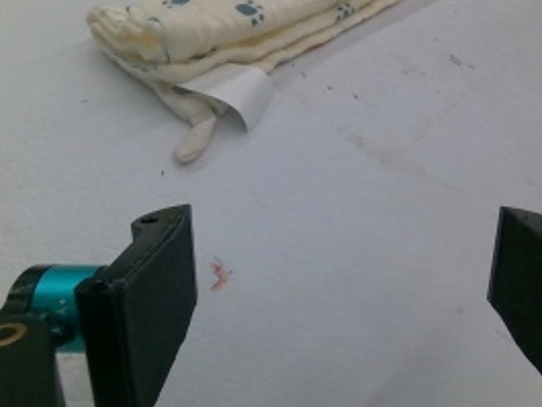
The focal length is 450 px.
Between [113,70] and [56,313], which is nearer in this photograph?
[56,313]

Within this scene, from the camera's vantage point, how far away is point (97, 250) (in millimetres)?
165

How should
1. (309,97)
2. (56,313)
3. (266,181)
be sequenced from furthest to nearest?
(309,97), (266,181), (56,313)

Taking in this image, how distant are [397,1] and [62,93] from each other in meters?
0.210

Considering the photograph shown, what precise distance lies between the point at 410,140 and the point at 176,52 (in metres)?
0.114

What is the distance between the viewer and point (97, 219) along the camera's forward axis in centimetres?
17.4

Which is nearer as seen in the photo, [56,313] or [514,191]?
[56,313]

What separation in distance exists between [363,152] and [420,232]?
0.047 metres

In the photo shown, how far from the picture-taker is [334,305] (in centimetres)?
15.6

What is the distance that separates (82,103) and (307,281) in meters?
0.135

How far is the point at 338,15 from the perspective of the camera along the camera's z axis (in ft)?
0.833

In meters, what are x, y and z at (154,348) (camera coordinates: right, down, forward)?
(-0.020, 0.025, 0.079)

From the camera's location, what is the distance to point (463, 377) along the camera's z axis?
14.2cm

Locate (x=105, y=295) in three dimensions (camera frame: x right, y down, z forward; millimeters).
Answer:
(-25, 14, 69)

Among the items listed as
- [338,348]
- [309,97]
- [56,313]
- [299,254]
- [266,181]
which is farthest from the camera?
[309,97]

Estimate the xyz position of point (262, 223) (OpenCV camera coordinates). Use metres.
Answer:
(-0.003, 0.008, 0.176)

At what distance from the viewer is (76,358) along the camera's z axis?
5.37 inches

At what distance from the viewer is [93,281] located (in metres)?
0.071

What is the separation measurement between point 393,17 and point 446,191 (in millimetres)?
143

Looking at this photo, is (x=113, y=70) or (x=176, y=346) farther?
(x=113, y=70)

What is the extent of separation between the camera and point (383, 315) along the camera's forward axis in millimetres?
155

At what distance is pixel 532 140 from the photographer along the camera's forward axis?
21.6 centimetres

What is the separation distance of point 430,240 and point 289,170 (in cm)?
6.6
